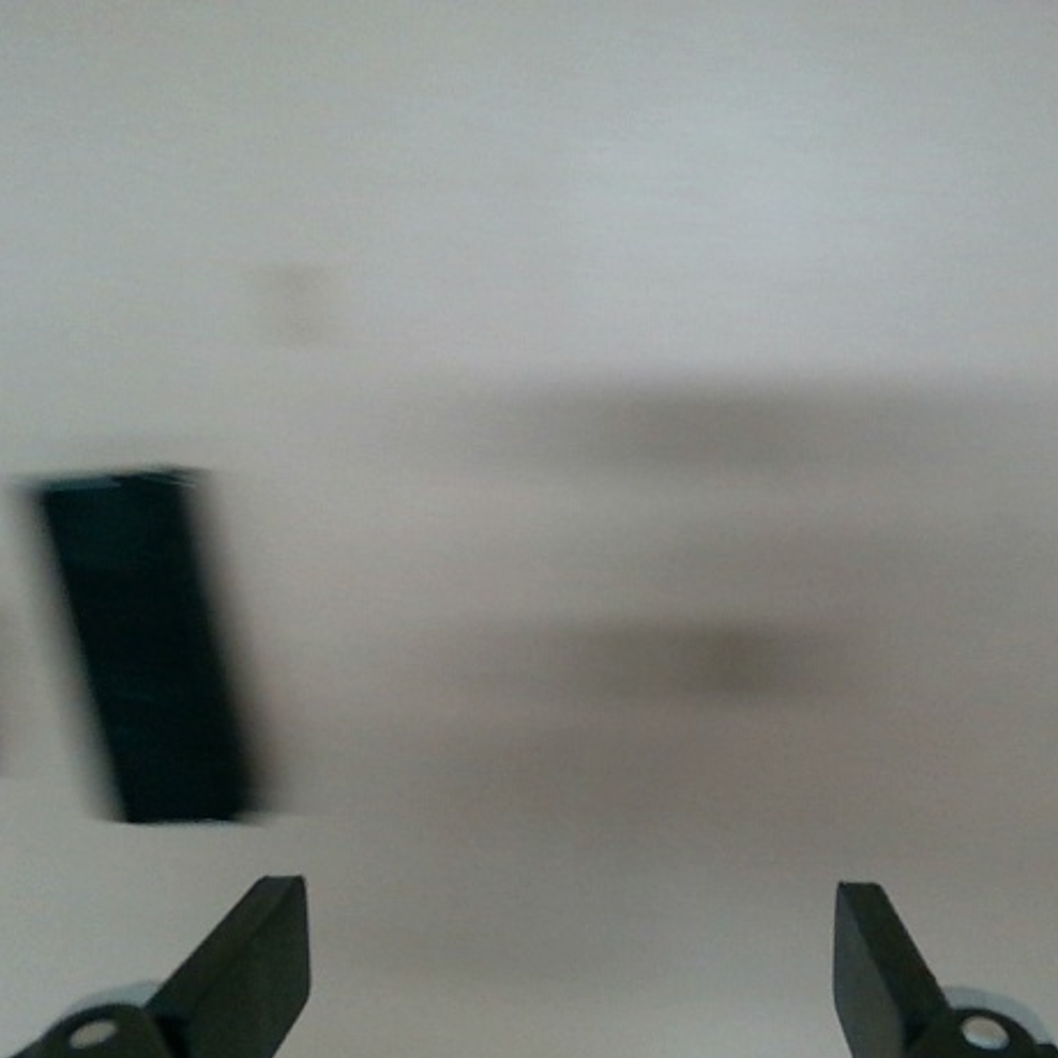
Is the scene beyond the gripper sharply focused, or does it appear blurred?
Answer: The scene beyond the gripper appears blurred, with a horizontal smear suggestive of motion.
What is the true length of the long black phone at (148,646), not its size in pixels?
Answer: around 158 mm
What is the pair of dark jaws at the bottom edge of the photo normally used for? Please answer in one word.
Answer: Grasping
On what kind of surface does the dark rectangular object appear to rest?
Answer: A plain, pale surface
